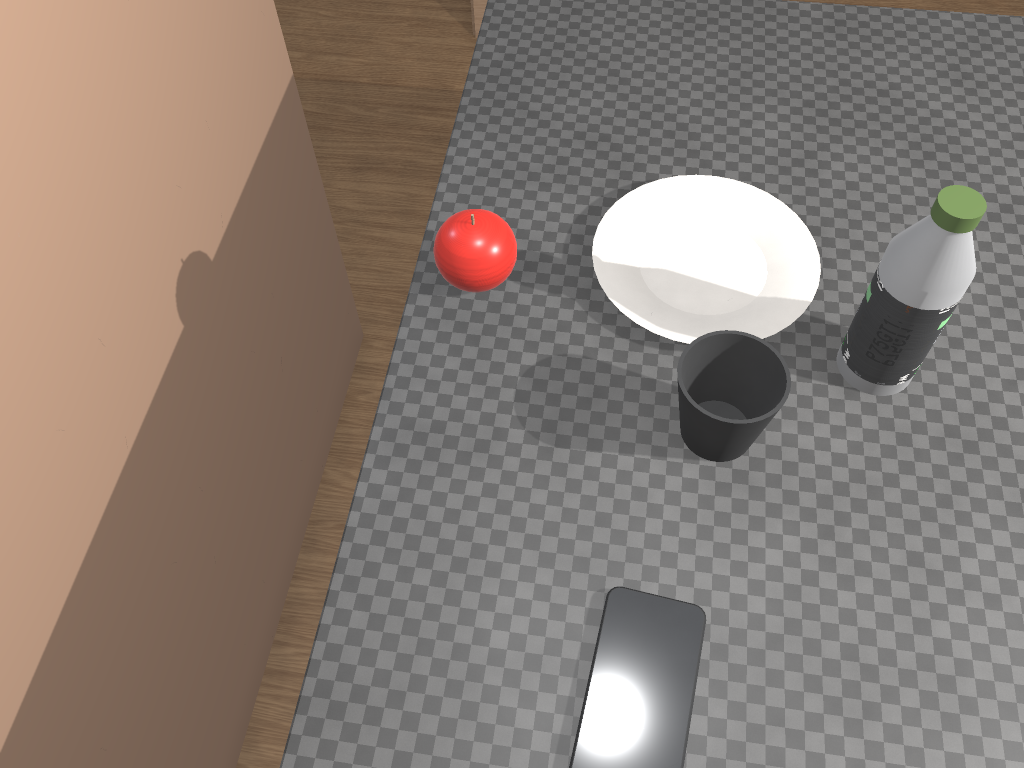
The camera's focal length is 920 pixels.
the bottle at (912, 295) distance from lens: 24.5 inches
deeper object, point (328, 382) vs the plate at (705, 258): point (328, 382)
distance from the bottle at (912, 295) to the cup at (729, 391): 5.9 inches
greater camera distance (point (792, 685), the cup at (729, 391)): the cup at (729, 391)
